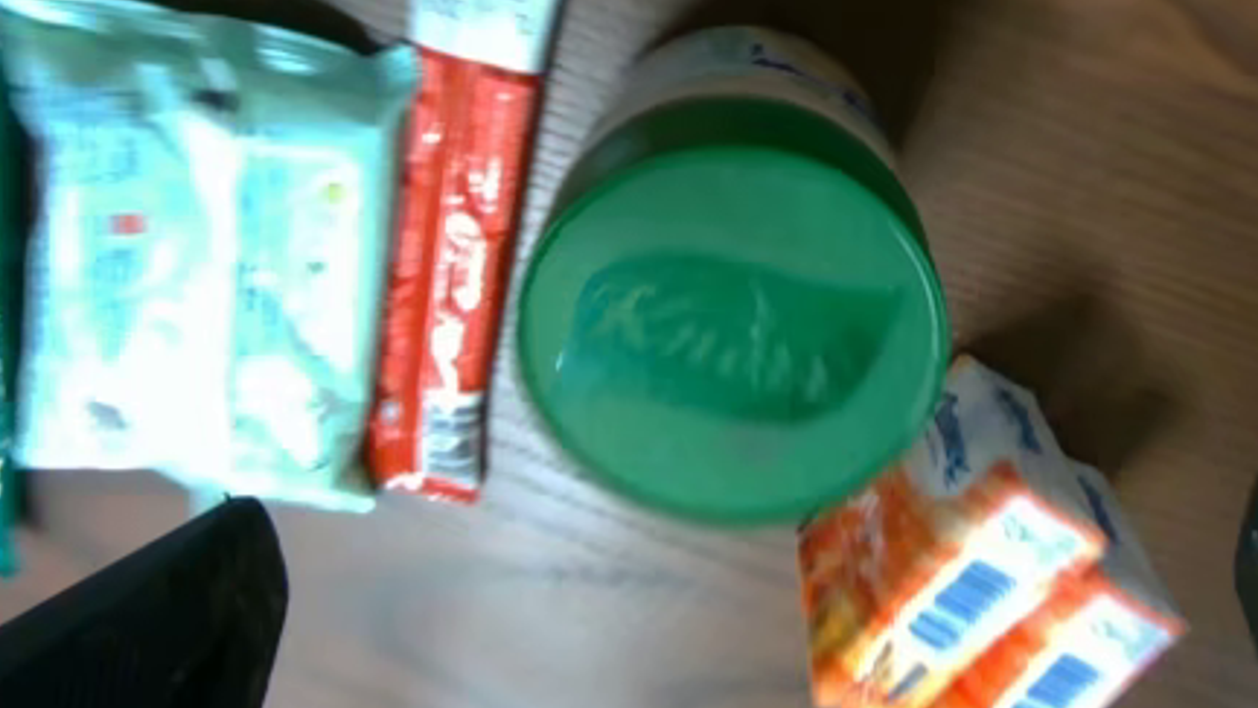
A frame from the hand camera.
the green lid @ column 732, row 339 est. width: 6.4 cm
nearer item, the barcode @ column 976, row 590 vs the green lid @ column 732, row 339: the green lid
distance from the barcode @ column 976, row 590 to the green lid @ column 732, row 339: 9.7 cm
